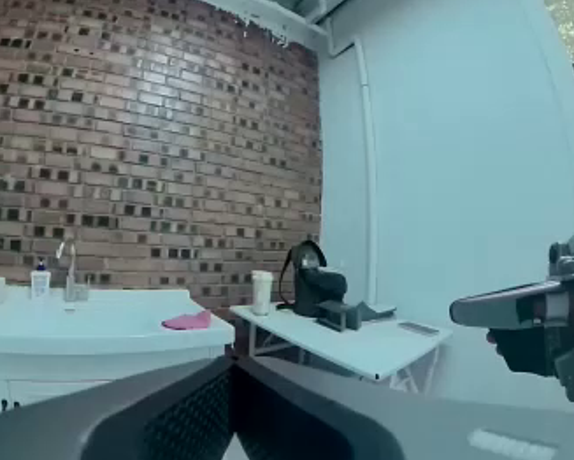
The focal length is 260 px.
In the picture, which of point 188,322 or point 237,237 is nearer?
point 188,322

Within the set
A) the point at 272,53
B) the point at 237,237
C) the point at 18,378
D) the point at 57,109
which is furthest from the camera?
the point at 272,53

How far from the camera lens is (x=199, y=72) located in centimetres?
123.4

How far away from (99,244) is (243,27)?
1531 millimetres

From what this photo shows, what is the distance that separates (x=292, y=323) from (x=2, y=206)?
1.286 m

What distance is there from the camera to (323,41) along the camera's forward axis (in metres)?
1.785

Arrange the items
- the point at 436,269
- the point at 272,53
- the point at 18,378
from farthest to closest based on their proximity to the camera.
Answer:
the point at 272,53 → the point at 436,269 → the point at 18,378

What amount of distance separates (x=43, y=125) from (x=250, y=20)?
1.399m

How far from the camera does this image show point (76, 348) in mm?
492

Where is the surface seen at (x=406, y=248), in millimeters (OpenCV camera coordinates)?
(598, 90, 1310)

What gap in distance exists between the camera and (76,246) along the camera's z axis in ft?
2.861

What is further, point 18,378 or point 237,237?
point 237,237

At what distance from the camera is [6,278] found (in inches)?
26.72

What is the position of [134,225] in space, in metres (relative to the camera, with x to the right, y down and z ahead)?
(-0.662, -0.021, 1.032)

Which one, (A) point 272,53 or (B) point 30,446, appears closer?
(B) point 30,446

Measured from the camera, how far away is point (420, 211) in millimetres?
1270

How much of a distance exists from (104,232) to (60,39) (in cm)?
94.8

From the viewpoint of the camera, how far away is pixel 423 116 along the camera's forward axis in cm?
125.9

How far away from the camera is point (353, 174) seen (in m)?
1.597

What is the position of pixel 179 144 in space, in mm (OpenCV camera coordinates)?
(-504, -417, 1170)

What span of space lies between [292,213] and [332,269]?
20.64 inches

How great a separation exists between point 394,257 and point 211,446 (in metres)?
1.405

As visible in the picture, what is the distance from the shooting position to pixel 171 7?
3.671 feet
